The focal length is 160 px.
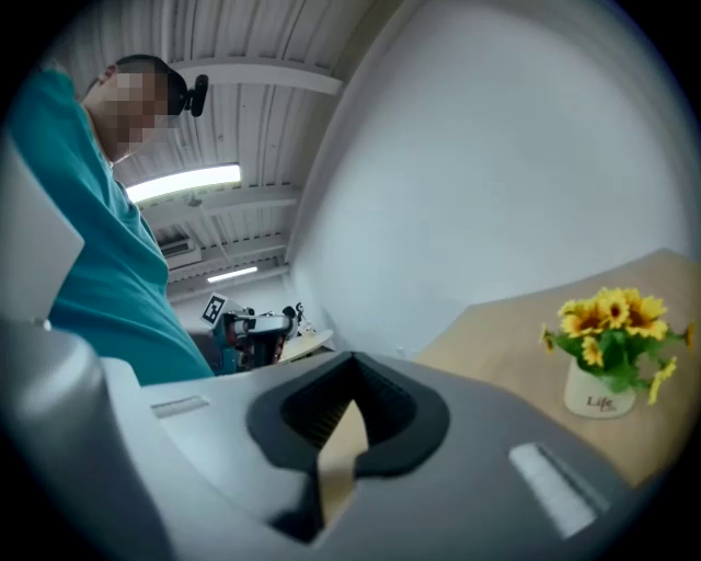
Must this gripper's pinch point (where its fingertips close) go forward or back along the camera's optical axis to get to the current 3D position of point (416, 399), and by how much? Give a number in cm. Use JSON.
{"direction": "back", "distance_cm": 4.9}

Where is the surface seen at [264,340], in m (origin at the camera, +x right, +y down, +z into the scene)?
(-0.164, 0.120, 0.280)

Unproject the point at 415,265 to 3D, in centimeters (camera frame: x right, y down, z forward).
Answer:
(42.7, -7.1, 106.7)

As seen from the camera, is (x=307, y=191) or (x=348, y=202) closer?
(x=348, y=202)

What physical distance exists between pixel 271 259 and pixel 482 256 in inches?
194.83

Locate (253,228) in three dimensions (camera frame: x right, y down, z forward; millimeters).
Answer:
(-1977, -965, 2990)

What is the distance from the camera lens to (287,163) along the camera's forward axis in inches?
74.60

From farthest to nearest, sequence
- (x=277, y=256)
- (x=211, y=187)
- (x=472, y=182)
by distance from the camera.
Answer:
1. (x=277, y=256)
2. (x=211, y=187)
3. (x=472, y=182)

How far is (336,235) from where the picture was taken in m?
1.83

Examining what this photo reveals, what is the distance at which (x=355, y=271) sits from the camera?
170.5cm

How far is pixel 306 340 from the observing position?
63.17 inches

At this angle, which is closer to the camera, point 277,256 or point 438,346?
point 438,346

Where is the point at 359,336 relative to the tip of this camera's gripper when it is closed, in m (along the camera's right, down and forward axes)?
(0.108, 0.709, 1.903)

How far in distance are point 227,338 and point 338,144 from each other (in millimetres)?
1796

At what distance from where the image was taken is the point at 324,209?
6.325 ft

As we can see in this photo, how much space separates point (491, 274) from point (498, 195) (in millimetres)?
373

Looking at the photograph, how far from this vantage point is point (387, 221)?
3.851 feet

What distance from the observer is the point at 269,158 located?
1699 millimetres

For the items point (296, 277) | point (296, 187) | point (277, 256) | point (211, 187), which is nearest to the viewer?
point (211, 187)

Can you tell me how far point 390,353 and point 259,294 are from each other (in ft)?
13.37

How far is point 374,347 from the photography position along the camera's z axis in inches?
70.08

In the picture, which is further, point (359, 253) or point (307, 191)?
point (307, 191)

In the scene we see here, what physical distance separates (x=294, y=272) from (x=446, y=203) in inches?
153.66

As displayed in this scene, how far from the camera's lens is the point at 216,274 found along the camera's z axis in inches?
149.37

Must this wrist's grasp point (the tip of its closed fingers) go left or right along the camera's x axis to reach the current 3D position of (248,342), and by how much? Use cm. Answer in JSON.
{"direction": "left", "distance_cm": 18.6}

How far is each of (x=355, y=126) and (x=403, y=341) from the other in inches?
74.47

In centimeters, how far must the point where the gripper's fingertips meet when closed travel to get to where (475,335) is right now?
59.9
